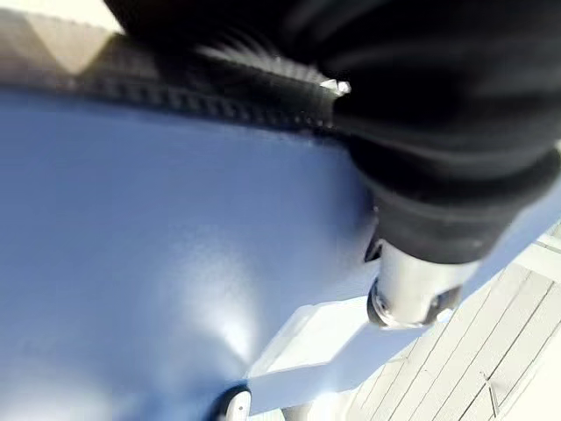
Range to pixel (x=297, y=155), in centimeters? 6 centimeters
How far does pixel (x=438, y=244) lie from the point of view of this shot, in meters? 0.07 meters
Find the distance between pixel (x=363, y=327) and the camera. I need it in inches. 6 inches
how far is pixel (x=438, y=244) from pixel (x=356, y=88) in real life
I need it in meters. 0.04 meters
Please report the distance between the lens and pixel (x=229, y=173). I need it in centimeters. 6 centimeters
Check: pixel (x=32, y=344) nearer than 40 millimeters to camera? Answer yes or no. no
